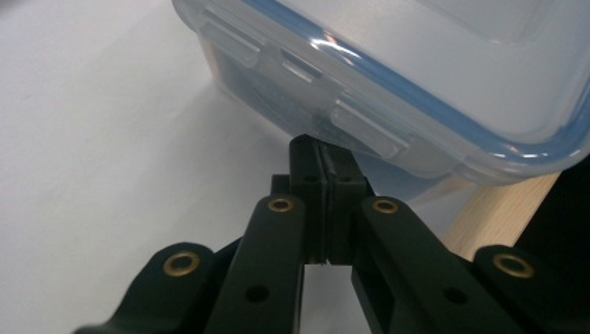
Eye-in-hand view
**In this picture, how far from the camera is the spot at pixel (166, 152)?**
128 mm

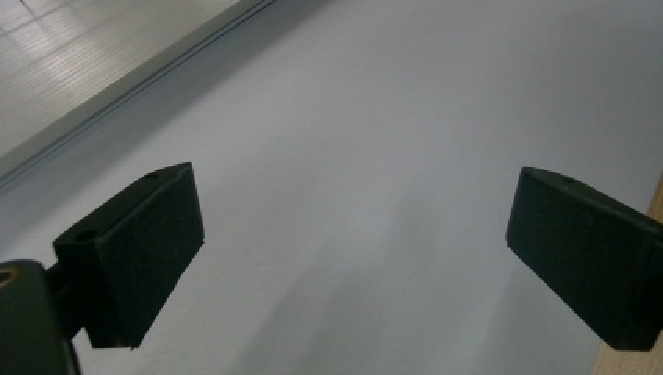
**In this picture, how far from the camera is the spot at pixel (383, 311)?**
134 mm

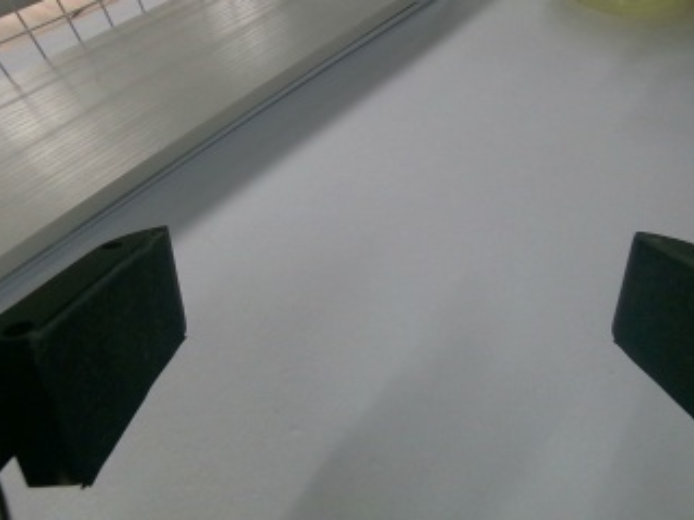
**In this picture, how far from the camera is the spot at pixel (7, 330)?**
63 mm

